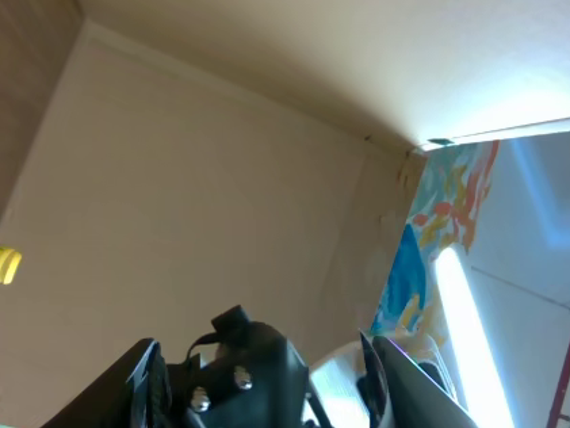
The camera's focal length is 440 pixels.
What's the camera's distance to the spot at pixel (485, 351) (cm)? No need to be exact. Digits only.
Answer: 208
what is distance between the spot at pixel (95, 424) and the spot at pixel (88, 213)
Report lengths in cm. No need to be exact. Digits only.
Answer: 85
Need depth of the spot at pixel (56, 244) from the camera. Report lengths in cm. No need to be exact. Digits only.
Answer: 82
